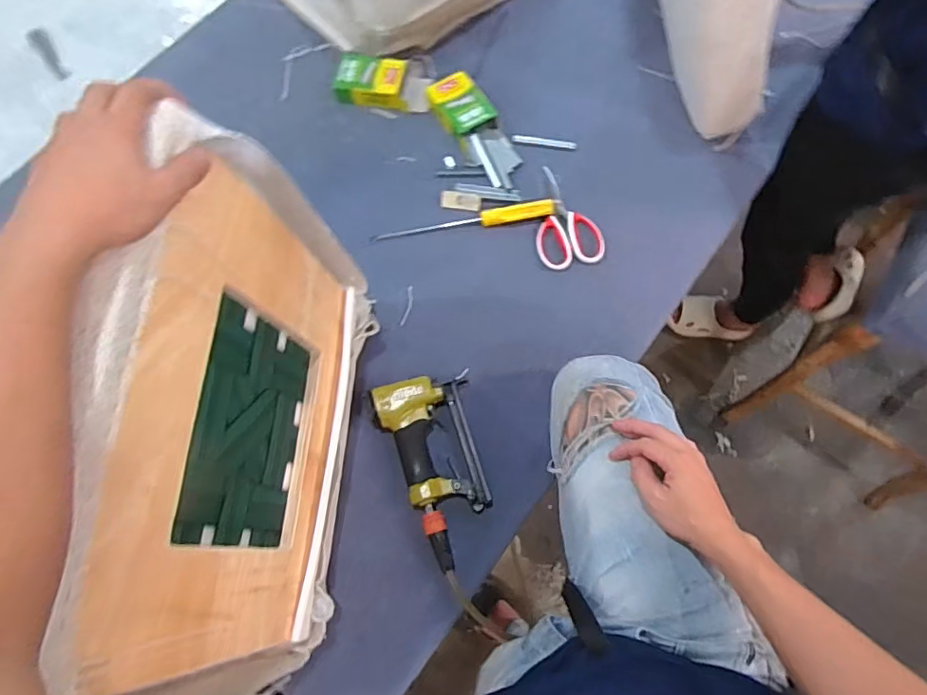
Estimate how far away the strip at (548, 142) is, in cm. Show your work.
Endpoints: (511, 139), (577, 147)
Physical size ≈ 11.2 cm
Apparent size = sqrt((577 - 511)^2 + (147 - 139)^2) = 66 px
Focal length ≈ 540 px
Depth = focal length * physical size / apparent size = 540 * 11.2 / 66 = 91.6 cm
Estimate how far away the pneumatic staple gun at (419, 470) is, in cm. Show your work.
Endpoints: (415, 377), (442, 500)
Physical size ≈ 17.1 cm
Apparent size = sqrt((442 - 415)^2 + (500 - 377)^2) = 126 px
Depth = focal length * physical size / apparent size = 540 * 17.1 / 126 = 73.3 cm
